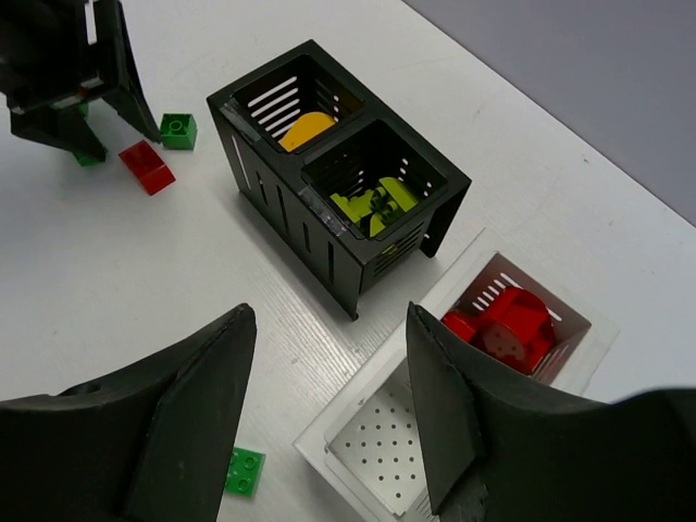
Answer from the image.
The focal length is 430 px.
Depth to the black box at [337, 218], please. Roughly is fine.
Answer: Around 292mm.
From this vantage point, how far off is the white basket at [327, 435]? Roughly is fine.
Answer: Around 235mm.
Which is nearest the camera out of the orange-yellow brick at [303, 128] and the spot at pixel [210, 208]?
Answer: The orange-yellow brick at [303, 128].
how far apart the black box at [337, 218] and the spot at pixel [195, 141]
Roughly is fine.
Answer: Around 265mm.
